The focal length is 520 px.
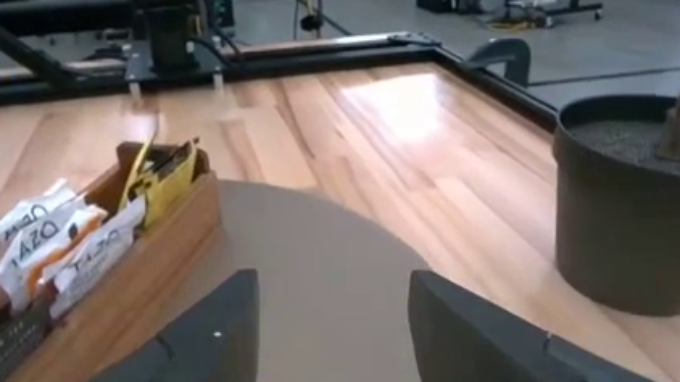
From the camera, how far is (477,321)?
0.082 m

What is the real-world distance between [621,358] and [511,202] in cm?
16.3

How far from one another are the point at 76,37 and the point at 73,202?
0.846 meters

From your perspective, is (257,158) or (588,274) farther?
(257,158)

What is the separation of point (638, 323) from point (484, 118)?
313 mm

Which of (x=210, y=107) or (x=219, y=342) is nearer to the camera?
(x=219, y=342)

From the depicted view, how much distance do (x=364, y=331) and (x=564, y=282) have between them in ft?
0.445

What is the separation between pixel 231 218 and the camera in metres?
0.397

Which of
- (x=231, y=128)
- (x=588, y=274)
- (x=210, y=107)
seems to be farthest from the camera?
(x=210, y=107)

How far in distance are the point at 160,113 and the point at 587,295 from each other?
472mm

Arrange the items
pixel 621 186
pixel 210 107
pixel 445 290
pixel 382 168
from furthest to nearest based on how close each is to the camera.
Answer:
pixel 210 107, pixel 382 168, pixel 621 186, pixel 445 290

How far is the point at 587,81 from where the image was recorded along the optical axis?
3.410 metres

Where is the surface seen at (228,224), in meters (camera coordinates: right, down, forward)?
(-0.085, 0.026, 0.391)

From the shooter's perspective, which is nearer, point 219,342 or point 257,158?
point 219,342

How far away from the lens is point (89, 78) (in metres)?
0.643

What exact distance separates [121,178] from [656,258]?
0.335 m

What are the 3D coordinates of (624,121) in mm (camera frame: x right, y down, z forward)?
(183, -45, 357)

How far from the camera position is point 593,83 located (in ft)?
11.091

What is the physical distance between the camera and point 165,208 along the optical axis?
0.311 metres

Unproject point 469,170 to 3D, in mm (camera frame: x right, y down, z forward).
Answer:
(113, -18, 477)

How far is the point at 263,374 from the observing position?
0.877 feet

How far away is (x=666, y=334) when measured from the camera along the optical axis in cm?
30.3

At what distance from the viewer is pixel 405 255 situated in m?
0.360
